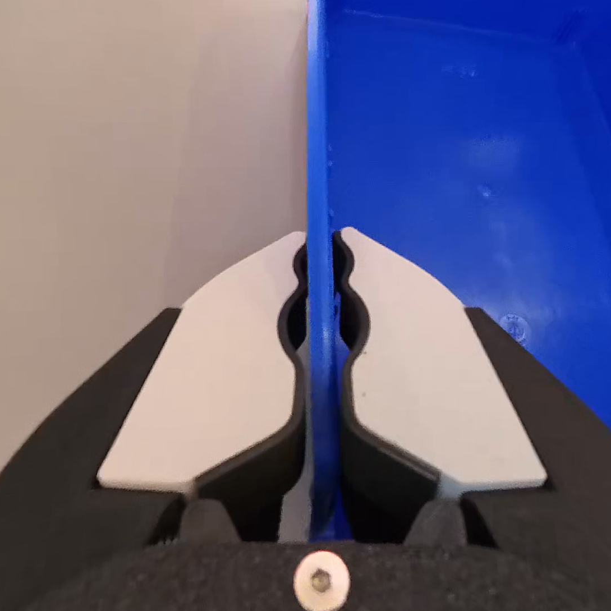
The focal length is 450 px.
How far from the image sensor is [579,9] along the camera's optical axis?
26.2 centimetres

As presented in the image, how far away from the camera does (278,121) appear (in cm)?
23.3

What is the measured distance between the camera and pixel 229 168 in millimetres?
219

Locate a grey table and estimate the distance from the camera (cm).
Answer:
(52,79), 22.5 cm

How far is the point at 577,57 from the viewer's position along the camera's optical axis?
0.277 meters

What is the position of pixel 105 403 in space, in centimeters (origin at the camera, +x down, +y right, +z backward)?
(1.5, -3.2, -7.7)

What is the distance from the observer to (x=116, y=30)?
0.241 metres

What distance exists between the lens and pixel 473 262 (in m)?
0.216

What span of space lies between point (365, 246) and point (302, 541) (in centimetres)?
11.1

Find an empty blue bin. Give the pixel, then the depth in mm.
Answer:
[518, 196], 233 mm

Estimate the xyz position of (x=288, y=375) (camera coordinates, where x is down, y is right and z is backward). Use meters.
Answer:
(0.012, -0.003, -0.081)

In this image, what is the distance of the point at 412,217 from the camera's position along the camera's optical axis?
0.222 metres

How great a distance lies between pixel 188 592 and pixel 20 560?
0.023 metres

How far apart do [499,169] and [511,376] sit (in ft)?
0.643

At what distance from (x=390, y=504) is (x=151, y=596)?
37 mm

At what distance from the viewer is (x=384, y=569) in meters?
0.052
